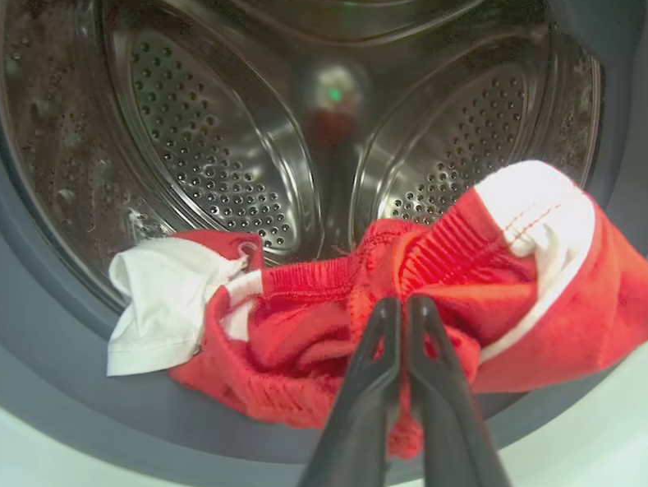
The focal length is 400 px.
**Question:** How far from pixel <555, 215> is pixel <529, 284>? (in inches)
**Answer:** 0.7 inches

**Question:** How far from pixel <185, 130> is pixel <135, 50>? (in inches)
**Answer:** 3.6 inches

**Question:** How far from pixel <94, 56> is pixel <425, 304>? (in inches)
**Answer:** 19.8 inches

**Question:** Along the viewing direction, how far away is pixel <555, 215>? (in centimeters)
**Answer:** 9.1 centimeters

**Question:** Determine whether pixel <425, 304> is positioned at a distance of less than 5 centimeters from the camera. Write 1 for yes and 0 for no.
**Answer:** 0

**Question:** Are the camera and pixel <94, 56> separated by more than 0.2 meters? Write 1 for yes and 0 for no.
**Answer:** 1

